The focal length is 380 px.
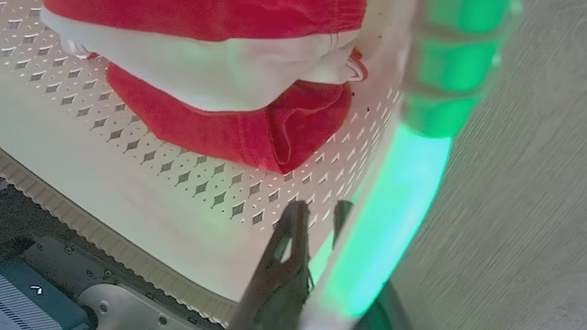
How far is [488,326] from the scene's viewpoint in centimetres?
41.8

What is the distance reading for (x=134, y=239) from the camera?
0.586 feet

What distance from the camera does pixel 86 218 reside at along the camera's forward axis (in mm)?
178

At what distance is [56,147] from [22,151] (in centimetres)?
1.4

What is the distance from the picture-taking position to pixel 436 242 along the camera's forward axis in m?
0.41

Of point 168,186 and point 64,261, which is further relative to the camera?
point 64,261

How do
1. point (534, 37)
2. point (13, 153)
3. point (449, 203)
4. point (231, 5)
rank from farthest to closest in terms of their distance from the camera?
point (449, 203) > point (534, 37) > point (13, 153) > point (231, 5)

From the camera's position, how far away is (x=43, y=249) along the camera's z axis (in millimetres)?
361

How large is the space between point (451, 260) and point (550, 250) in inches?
3.90

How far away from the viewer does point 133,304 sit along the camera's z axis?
1.131ft

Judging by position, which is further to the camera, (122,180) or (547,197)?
(547,197)

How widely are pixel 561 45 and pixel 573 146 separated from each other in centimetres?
9.7

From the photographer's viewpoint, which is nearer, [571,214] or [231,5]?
[231,5]

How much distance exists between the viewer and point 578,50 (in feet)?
1.08

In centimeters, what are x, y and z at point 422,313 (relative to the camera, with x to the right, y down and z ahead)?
(14.3, 16.6, 42.8)

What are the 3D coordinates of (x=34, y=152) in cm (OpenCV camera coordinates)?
(-12.1, -0.6, 18.4)

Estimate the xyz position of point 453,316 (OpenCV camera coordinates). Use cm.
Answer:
(17.7, 16.9, 42.4)

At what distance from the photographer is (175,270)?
179 mm

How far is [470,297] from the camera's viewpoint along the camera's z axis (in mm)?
414

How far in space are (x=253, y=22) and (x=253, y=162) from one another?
2.82 inches

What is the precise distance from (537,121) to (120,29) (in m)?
0.37

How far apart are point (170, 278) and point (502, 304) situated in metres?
0.38

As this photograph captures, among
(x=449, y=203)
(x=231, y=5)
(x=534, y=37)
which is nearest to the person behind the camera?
(x=231, y=5)
